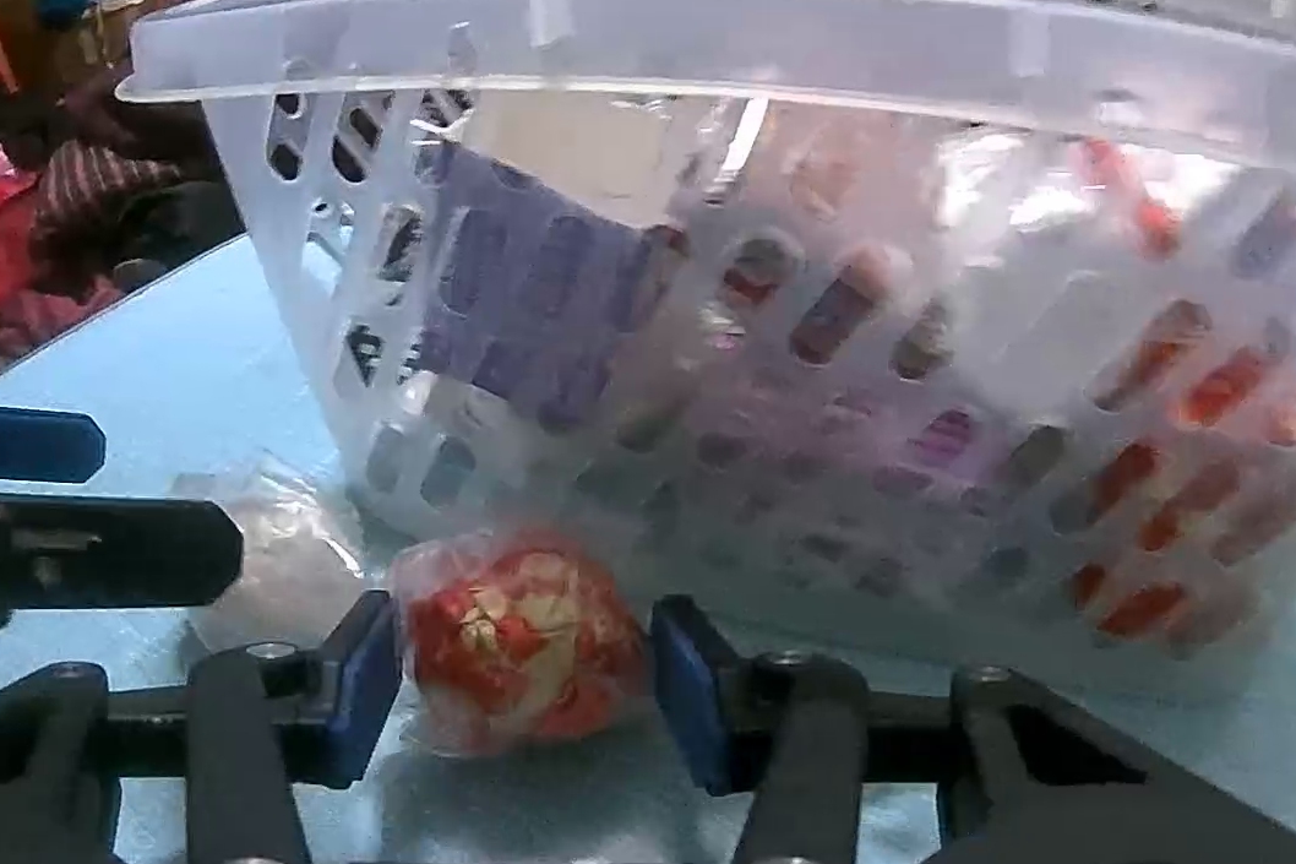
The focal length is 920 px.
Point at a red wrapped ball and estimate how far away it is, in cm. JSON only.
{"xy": [521, 646], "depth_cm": 13.0}
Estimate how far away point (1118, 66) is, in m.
0.09
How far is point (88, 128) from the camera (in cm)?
99.2
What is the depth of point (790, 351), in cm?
14.2
